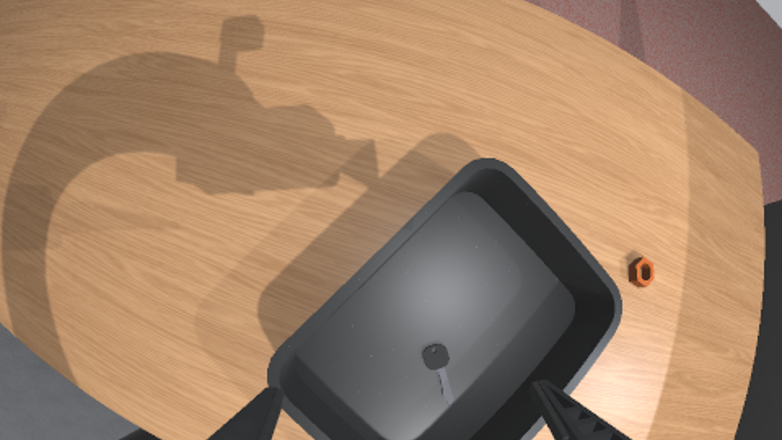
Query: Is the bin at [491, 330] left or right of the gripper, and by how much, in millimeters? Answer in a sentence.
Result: To be in line with the bin, the fingertips should slide 80 mm right.
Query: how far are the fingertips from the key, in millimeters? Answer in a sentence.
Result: From the fingertips, the distance to the key comes to 163 mm.
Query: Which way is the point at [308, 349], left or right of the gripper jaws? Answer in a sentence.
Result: Aligning the TCP with the point at [308, 349] requires a shift to the left.
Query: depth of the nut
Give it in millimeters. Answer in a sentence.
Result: The camera's distance to the nut comes out to 287 mm.
